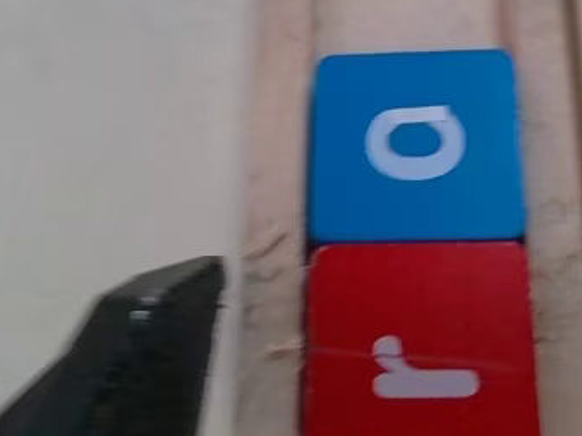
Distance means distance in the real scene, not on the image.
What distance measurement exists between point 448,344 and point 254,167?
0.038 meters

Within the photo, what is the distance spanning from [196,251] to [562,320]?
0.055 metres

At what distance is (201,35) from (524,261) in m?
0.067

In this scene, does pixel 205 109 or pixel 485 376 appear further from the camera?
pixel 205 109

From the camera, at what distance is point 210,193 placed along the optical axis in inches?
4.34

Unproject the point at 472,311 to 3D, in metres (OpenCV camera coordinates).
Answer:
(0.024, 0.013, 0.089)

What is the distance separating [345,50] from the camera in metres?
0.112

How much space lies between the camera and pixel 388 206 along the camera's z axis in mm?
96

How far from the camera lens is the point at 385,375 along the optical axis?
88 mm

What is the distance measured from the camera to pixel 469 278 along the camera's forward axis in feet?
0.297

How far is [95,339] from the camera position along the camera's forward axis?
3.00 inches

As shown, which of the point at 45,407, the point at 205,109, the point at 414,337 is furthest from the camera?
the point at 205,109

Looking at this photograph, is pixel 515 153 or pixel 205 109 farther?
pixel 205 109

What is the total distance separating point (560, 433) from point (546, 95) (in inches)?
1.95

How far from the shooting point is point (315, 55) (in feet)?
0.365

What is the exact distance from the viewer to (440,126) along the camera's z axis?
98 mm

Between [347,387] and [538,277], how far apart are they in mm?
31

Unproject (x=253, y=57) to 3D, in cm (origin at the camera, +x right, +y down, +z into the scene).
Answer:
(-0.6, -2.7, 11.7)

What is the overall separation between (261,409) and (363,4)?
0.222 feet

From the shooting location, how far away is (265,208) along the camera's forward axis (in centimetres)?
9.9

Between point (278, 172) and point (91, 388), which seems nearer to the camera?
point (91, 388)

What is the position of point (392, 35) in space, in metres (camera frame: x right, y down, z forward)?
(0.017, -0.030, 0.111)

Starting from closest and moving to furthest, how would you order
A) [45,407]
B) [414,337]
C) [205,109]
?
[45,407] → [414,337] → [205,109]
